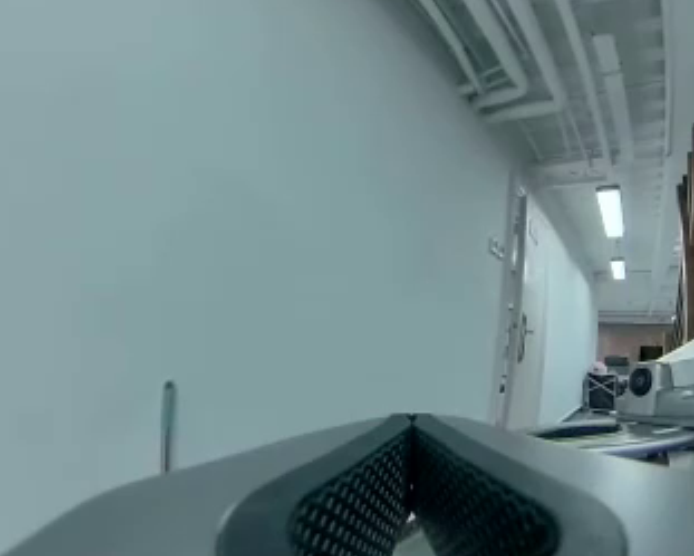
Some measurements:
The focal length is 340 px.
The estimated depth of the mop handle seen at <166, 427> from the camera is 26 in.
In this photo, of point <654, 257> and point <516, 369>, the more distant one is point <654, 257>.
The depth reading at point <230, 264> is 31 in.
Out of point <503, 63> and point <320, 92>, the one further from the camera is point <503, 63>.
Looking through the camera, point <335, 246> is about 39 in away.
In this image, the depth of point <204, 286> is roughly 29 in.
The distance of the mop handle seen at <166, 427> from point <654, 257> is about 179 in.
